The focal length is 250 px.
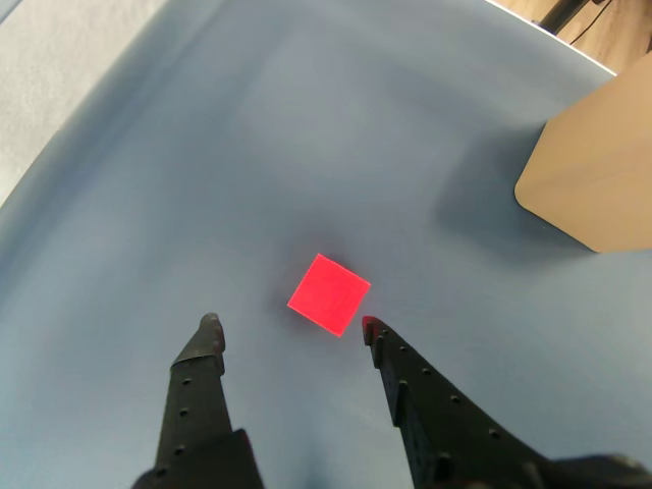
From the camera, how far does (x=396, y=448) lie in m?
0.171

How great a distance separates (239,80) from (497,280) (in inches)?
10.39

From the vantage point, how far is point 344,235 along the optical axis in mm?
194

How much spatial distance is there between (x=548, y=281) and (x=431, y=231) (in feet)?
0.339

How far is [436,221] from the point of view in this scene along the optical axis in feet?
0.664

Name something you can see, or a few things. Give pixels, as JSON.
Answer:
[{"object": "red cube", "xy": [328, 293]}, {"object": "pale wooden board", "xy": [596, 173]}]

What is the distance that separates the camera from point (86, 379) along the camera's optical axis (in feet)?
0.538

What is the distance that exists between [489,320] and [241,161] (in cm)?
22.8

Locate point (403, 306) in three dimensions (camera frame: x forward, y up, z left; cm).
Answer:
(18.8, -4.7, -6.4)

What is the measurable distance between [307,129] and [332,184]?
51 millimetres

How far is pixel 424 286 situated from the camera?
0.631ft

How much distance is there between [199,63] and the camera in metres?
0.205

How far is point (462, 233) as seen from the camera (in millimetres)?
202

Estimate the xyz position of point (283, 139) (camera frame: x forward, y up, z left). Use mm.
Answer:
(203, 85, 28)

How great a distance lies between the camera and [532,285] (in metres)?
0.200
